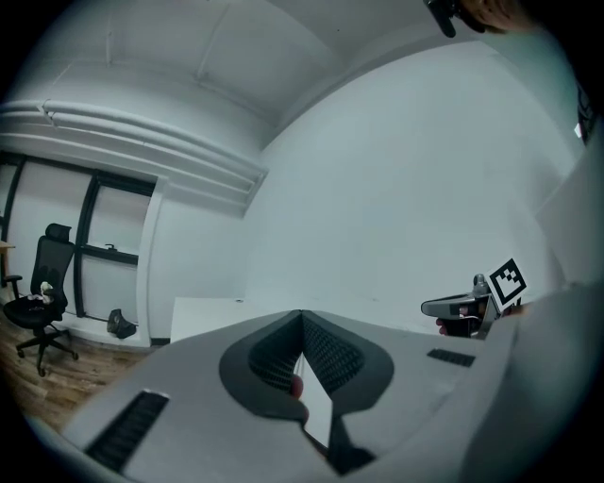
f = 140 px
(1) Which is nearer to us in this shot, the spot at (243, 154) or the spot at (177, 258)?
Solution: The spot at (177, 258), I think.
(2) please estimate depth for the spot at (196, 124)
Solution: Around 1.16 metres.
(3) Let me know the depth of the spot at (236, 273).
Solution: Estimated at 1.54 metres.
